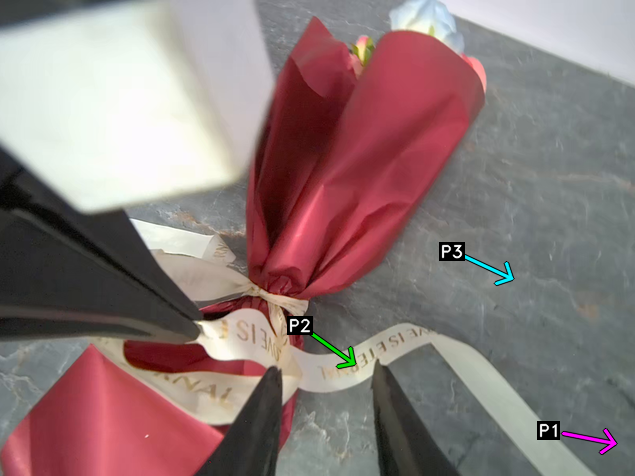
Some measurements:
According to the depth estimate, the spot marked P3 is 238 millimetres from the camera.
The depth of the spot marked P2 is 220 millimetres.
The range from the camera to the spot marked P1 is 190 millimetres.
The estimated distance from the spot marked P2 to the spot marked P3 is 159 millimetres.
